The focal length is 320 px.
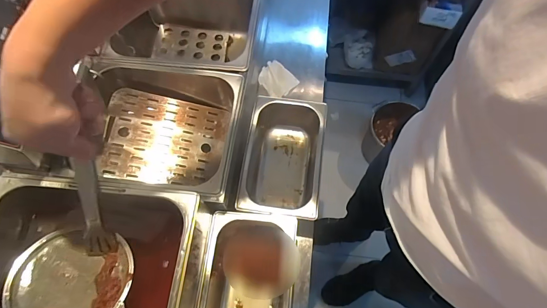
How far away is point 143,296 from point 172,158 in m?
0.280

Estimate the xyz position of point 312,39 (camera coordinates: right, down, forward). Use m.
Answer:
(0.177, -0.519, 1.476)

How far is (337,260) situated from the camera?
1.442 m

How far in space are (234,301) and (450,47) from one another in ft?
4.348

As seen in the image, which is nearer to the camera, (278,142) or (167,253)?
(167,253)

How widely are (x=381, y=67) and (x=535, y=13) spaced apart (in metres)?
1.467

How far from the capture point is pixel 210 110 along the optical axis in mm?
768

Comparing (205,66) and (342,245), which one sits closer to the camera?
(205,66)

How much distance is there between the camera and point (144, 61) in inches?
27.36

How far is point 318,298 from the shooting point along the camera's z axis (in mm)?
1362

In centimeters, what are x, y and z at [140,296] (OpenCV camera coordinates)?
(-25.6, 27.5, 63.4)

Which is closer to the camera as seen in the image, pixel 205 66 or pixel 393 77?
pixel 205 66

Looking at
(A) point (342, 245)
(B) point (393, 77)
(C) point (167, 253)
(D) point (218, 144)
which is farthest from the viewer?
(B) point (393, 77)

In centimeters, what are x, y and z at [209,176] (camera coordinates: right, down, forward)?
(-14.2, 4.9, 72.5)

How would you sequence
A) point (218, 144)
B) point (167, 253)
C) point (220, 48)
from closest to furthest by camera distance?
point (167, 253) < point (218, 144) < point (220, 48)

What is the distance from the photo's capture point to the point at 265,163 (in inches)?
30.16

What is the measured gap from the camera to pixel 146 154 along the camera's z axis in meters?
0.703

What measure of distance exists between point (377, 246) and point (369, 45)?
0.978m

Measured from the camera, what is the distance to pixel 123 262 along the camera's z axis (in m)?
0.509

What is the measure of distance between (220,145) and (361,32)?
3.754 feet

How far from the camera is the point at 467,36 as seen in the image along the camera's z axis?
0.293m

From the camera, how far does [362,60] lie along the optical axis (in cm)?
158.0

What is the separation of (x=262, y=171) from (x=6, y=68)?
53.0cm
